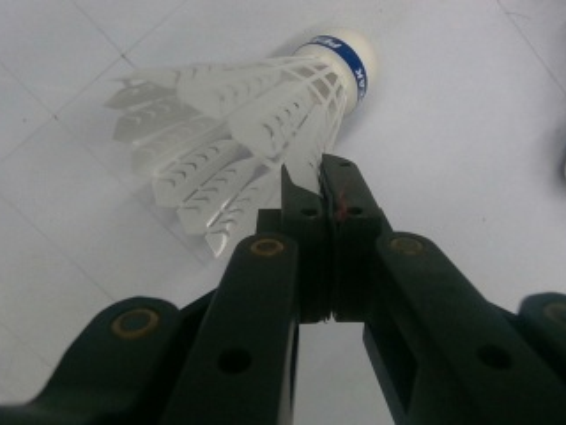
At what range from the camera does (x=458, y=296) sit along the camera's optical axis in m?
0.065

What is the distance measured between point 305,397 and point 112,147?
0.378 ft

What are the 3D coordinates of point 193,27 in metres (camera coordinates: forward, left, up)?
(0.134, 0.031, 0.064)

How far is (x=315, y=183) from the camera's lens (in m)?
0.113

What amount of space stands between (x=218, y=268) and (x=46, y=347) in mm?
64

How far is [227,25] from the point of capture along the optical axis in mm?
135

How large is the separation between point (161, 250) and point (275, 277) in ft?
0.251

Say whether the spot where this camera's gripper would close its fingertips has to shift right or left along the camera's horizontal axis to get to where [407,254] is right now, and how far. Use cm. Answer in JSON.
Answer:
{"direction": "right", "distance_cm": 1.7}

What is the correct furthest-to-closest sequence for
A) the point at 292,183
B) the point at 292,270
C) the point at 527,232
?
the point at 527,232 > the point at 292,183 > the point at 292,270

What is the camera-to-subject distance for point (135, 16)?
13.1 centimetres

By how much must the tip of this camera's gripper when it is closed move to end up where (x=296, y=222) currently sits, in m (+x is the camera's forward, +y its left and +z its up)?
(-0.019, 0.005, -0.007)

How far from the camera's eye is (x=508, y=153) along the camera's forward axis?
15.4cm

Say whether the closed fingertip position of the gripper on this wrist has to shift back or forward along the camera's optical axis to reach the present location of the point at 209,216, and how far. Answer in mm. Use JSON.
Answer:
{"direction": "forward", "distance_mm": 23}

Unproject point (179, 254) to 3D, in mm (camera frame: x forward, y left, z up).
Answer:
(137, 36, -15)

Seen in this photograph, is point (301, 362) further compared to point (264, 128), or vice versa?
point (301, 362)

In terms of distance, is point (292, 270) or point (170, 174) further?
point (170, 174)

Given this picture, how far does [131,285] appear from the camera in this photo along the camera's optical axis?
135mm

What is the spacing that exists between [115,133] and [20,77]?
34 millimetres

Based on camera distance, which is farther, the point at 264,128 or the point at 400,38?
the point at 400,38

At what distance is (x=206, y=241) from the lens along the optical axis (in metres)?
0.132

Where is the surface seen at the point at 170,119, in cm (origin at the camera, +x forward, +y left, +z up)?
(12.5, 3.6, 3.0)

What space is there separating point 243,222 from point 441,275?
0.252 ft

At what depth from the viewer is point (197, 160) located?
0.128 m

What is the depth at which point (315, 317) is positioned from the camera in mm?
91

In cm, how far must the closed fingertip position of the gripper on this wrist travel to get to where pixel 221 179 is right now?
3.8

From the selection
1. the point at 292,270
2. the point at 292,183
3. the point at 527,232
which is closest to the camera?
the point at 292,270

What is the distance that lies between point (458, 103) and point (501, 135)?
0.075 feet
